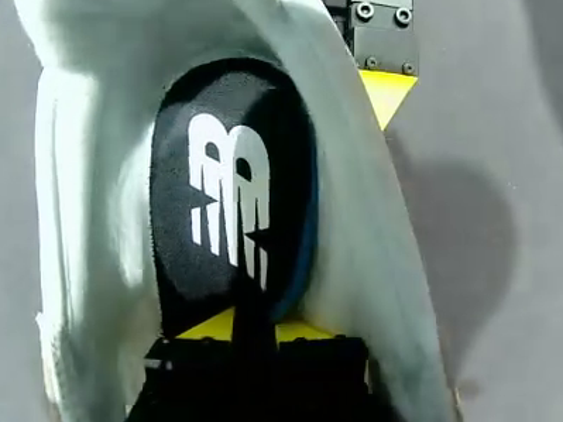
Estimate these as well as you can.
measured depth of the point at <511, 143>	0.13 m
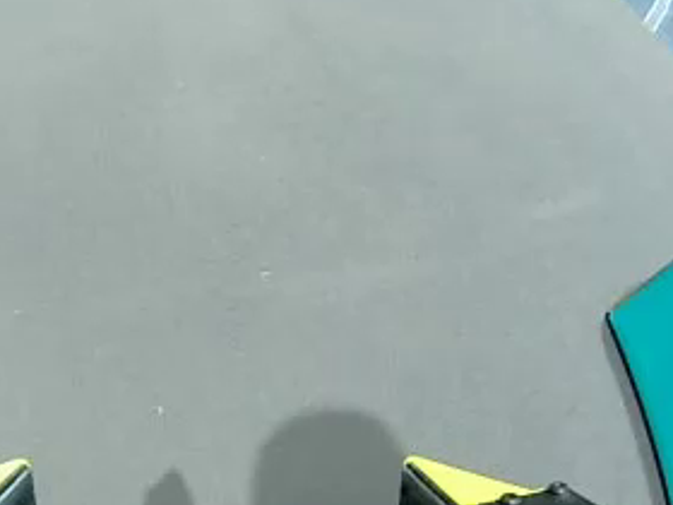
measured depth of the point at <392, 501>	0.22 m
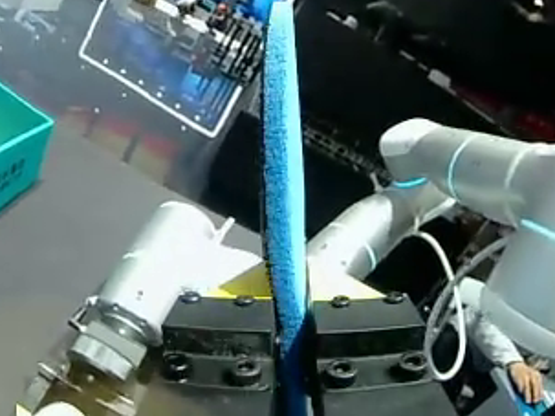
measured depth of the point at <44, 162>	0.73 m
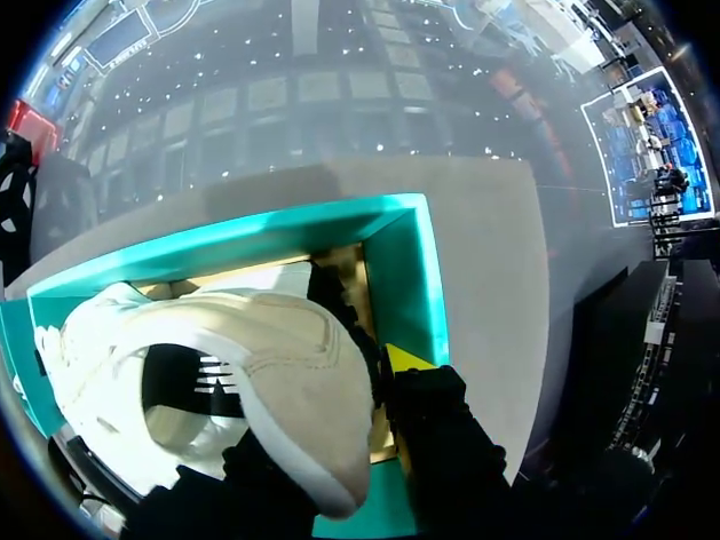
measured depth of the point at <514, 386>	0.29 m
